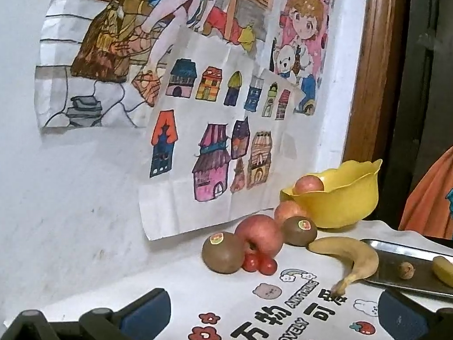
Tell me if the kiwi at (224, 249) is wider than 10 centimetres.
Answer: no
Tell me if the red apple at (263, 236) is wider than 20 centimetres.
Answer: no
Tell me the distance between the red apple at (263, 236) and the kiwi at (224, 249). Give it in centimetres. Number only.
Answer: 6.5
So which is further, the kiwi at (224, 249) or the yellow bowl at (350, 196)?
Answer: yellow bowl
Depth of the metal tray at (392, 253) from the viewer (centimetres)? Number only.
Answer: 61.0
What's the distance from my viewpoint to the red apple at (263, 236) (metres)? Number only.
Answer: 0.459
